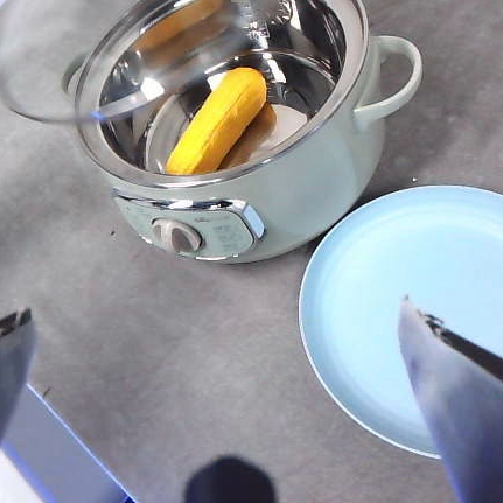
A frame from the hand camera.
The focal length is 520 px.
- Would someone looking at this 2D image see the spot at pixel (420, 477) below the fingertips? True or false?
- true
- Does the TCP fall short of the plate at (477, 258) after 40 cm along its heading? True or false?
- false
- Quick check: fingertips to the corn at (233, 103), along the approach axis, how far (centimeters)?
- 33.7 cm
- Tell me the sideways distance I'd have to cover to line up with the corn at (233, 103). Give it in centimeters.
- right 1.1 cm
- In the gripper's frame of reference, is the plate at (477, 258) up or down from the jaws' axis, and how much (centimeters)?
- down 9.7 cm
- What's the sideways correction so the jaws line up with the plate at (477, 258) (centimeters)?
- right 19.3 cm
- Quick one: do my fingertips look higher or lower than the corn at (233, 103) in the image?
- lower
